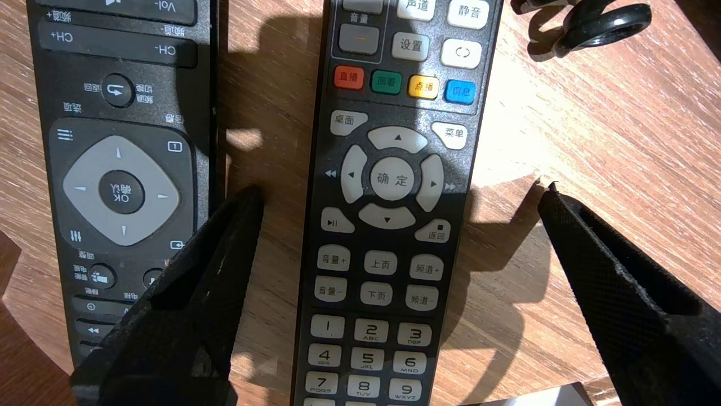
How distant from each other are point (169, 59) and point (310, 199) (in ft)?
0.17

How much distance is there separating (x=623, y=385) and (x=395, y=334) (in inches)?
2.43

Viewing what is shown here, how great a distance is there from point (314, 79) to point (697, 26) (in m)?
0.12

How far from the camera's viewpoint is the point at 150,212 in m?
0.11

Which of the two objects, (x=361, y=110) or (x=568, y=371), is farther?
(x=568, y=371)

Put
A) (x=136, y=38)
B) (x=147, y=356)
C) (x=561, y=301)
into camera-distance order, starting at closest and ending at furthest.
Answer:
1. (x=147, y=356)
2. (x=136, y=38)
3. (x=561, y=301)

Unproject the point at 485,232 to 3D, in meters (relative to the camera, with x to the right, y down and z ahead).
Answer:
(0.044, 0.010, 0.129)

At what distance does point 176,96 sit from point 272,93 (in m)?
0.03

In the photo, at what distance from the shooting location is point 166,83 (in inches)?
3.85

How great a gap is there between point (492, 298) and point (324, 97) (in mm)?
95

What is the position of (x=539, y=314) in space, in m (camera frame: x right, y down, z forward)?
(0.068, 0.042, 0.139)

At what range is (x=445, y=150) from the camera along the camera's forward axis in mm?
105

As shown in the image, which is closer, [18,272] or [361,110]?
[361,110]

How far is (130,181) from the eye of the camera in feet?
0.34

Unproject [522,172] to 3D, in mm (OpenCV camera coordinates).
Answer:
(54, -11, 122)

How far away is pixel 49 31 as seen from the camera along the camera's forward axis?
0.09 meters

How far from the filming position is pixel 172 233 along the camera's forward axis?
0.11 metres

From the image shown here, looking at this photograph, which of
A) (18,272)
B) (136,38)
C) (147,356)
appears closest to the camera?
(147,356)

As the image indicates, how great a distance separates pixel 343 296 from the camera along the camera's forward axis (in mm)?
115

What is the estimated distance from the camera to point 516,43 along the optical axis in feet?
0.36

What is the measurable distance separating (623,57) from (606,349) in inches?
3.48

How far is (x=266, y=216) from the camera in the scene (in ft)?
0.41
